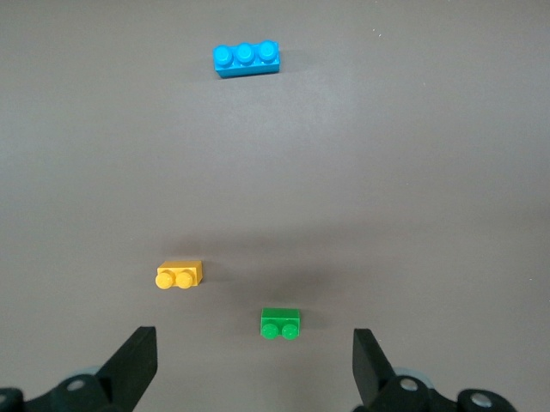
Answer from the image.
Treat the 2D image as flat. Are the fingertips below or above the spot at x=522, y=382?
Above
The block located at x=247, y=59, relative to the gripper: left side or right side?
Left
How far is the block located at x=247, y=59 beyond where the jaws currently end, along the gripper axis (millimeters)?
327 millimeters
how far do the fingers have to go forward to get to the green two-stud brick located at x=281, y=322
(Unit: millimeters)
358 millimeters
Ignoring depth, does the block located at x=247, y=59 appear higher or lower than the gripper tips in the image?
Higher
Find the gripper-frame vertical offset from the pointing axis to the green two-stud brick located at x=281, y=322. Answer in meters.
Down by 0.150 meters
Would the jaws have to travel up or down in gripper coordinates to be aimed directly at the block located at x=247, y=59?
Up
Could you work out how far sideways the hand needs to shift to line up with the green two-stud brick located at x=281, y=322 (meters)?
Right by 0.016 meters
